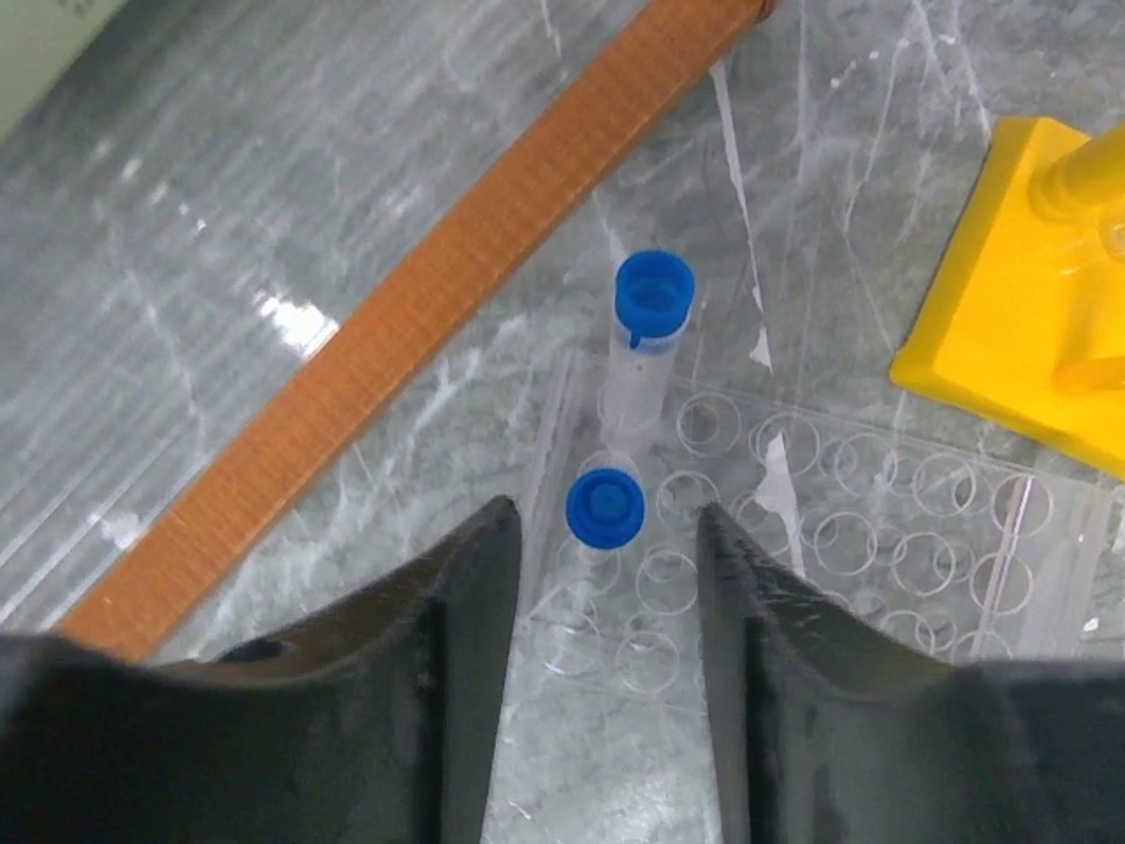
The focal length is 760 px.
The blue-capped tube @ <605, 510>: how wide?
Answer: 1.3 centimetres
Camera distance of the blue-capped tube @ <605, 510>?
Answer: 12.2 centimetres
